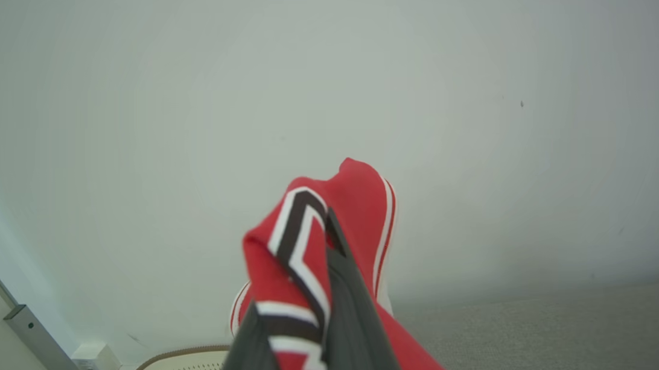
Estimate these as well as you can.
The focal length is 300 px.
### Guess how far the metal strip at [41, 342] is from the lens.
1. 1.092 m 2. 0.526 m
2

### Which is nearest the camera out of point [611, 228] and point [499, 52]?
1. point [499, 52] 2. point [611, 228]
1

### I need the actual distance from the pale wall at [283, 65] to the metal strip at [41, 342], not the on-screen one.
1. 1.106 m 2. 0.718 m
2

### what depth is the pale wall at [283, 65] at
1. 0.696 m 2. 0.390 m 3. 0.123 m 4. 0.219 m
2

